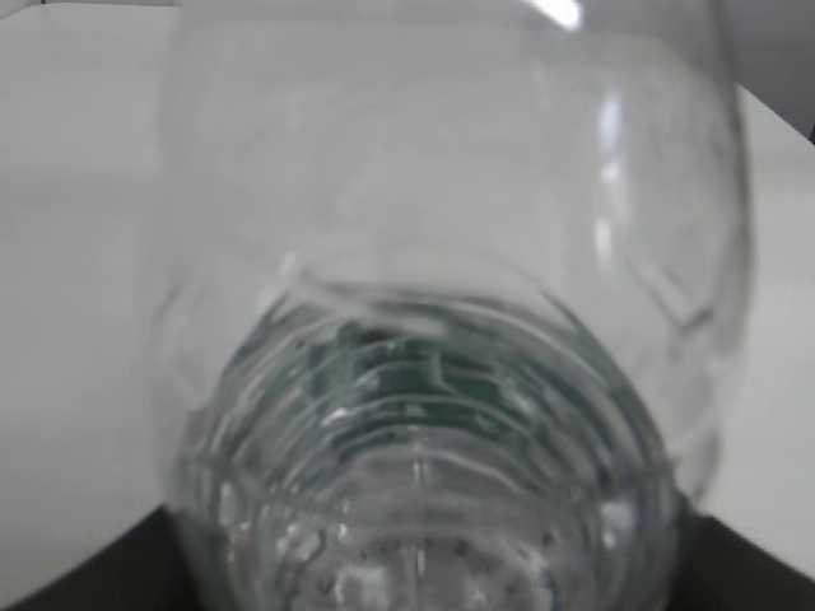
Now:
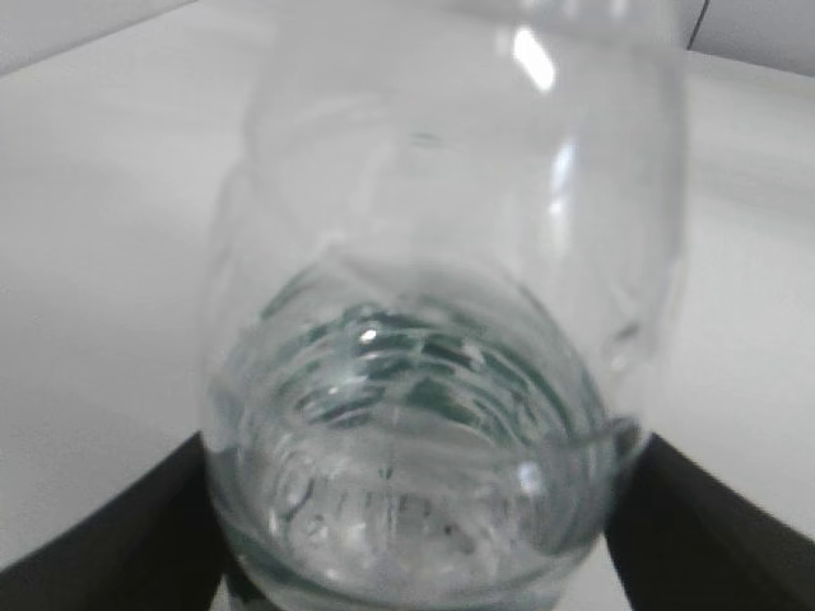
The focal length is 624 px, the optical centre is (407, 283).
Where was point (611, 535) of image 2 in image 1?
on the gripper
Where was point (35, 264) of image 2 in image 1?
out of view
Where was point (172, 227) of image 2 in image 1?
out of view
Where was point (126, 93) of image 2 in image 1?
out of view
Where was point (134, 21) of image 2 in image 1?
out of view
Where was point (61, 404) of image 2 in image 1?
out of view
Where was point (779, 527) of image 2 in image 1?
on the gripper
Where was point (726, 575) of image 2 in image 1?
on the gripper
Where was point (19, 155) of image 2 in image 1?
out of view
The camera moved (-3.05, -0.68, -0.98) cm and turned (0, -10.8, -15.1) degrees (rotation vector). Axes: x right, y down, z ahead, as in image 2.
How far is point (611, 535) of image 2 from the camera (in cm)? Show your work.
In image 1: it moves with the camera, so can't triangulate
Depth ≈ 11.5 cm
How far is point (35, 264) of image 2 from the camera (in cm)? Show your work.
In image 1: out of view, so can't triangulate
Depth ≈ 24.9 cm
